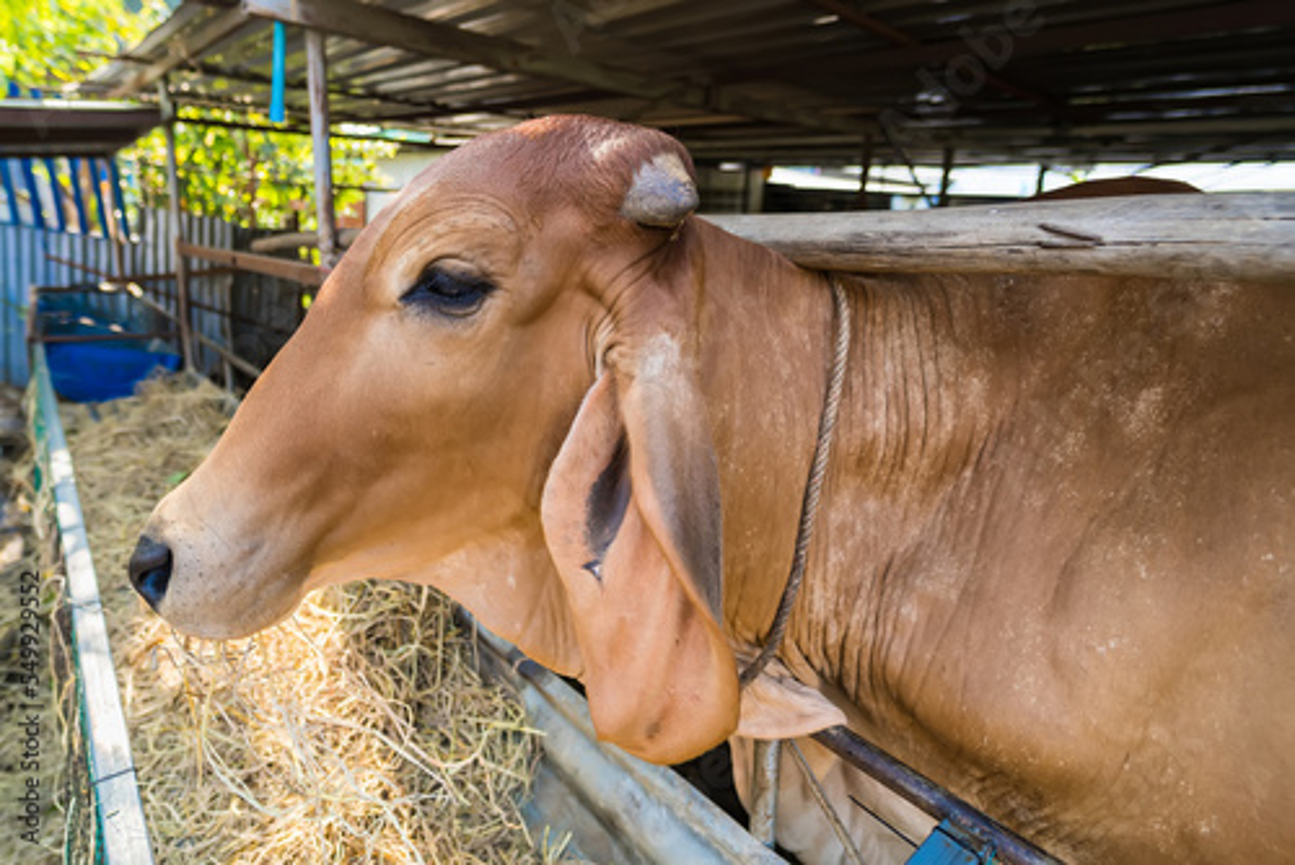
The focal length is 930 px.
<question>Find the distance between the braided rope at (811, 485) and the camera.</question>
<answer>In this image, the depth of the braided rope at (811, 485) is roughly 39.3 in.</answer>
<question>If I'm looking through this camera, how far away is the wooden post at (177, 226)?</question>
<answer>The camera sees the wooden post at (177, 226) at a depth of 158.9 in.</answer>
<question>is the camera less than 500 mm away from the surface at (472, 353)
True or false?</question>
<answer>False.</answer>
